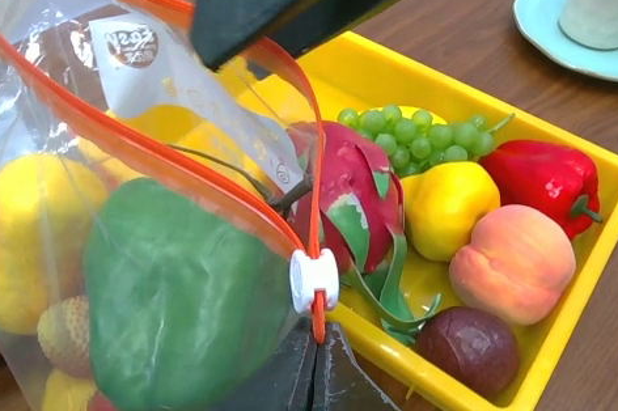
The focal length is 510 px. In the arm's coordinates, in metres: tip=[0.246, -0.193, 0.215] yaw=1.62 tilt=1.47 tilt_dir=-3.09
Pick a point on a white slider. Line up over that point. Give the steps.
White slider: at (313, 280)
Going straight down, the gripper lands at: (320, 331)
Offset right in the image ~ -0.002 m
Offset up in the image ~ 0.003 m
Image right, in the arm's axes = (cos(yaw), sin(yaw)) = (cos(1.62), sin(1.62)) = (-0.049, 0.999)
Image up, in the arm's axes = (-sin(yaw), cos(yaw)) = (-0.999, -0.049)
Move = offset right * image right + offset up * image up = -0.002 * (-0.049, 0.999) + 0.003 * (-0.999, -0.049) = (-0.003, -0.002) m
Goal = tip + move = (0.246, -0.193) + (-0.003, -0.002) = (0.243, -0.195) m
Length of the move = sqrt((-0.003)**2 + (-0.002)**2) = 0.004 m
Lined up before the move (within 0.02 m)? 0.004 < 0.02, so yes
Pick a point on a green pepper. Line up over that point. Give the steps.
Green pepper: at (183, 301)
Going straight down, the gripper lands at: (320, 331)
Offset right in the image ~ -0.046 m
Offset up in the image ~ 0.017 m
Image right, in the arm's axes = (cos(yaw), sin(yaw)) = (cos(1.62), sin(1.62)) = (-0.049, 0.999)
Image up, in the arm's axes = (-sin(yaw), cos(yaw)) = (-0.999, -0.049)
Move = offset right * image right + offset up * image up = -0.046 * (-0.049, 0.999) + 0.017 * (-0.999, -0.049) = (-0.015, -0.047) m
Goal = tip + move = (0.246, -0.193) + (-0.015, -0.047) = (0.231, -0.240) m
Length of the move = sqrt((-0.015)**2 + (-0.047)**2) = 0.049 m
Lined up before the move (within 0.02 m)? 0.049 >= 0.02, so no
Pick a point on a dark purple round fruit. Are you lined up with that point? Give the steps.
Dark purple round fruit: at (472, 344)
Going straight down, the gripper lands at: (320, 331)
Offset right in the image ~ 0.085 m
Offset up in the image ~ 0.065 m (measured parallel to the ground, though from here the point appears below the landing spot)
Image right, in the arm's axes = (cos(yaw), sin(yaw)) = (cos(1.62), sin(1.62)) = (-0.049, 0.999)
Image up, in the arm's axes = (-sin(yaw), cos(yaw)) = (-0.999, -0.049)
Move = offset right * image right + offset up * image up = 0.085 * (-0.049, 0.999) + 0.065 * (-0.999, -0.049) = (-0.069, 0.082) m
Goal = tip + move = (0.246, -0.193) + (-0.069, 0.082) = (0.177, -0.111) m
Length of the move = sqrt((-0.069)**2 + 0.082**2) = 0.107 m
Lined up (within 0.02 m)? 0.107 >= 0.02, so no
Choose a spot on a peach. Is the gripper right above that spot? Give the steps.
Peach: at (511, 262)
Going straight down, the gripper lands at: (320, 331)
Offset right in the image ~ 0.114 m
Offset up in the image ~ 0.115 m
Image right, in the arm's axes = (cos(yaw), sin(yaw)) = (cos(1.62), sin(1.62)) = (-0.049, 0.999)
Image up, in the arm's axes = (-sin(yaw), cos(yaw)) = (-0.999, -0.049)
Move = offset right * image right + offset up * image up = 0.114 * (-0.049, 0.999) + 0.115 * (-0.999, -0.049) = (-0.120, 0.108) m
Goal = tip + move = (0.246, -0.193) + (-0.120, 0.108) = (0.126, -0.085) m
Length of the move = sqrt((-0.120)**2 + 0.108**2) = 0.161 m
Lined up (within 0.02 m)? 0.161 >= 0.02, so no
